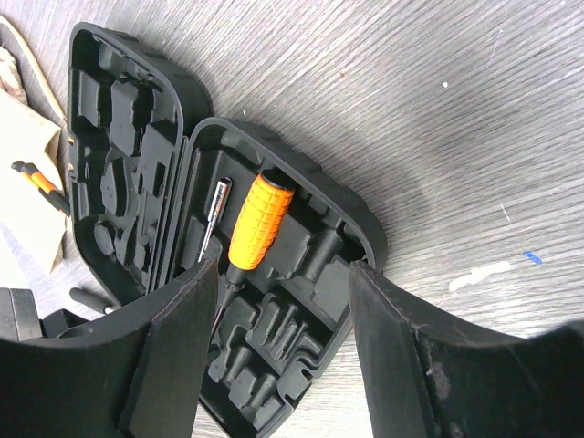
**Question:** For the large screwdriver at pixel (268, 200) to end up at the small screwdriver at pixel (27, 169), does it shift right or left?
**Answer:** left

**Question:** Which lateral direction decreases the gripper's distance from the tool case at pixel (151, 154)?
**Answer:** left

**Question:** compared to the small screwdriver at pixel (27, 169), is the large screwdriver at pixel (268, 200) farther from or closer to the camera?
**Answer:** closer

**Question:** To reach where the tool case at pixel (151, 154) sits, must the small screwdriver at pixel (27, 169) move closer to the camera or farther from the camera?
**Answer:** closer

